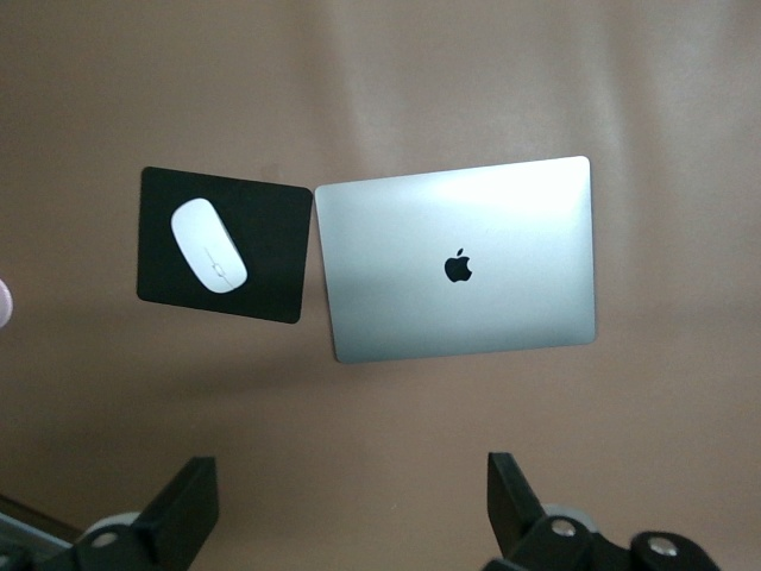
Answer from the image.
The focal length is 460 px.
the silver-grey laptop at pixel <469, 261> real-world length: 301 millimetres.
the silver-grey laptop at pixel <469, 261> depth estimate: 522 millimetres.
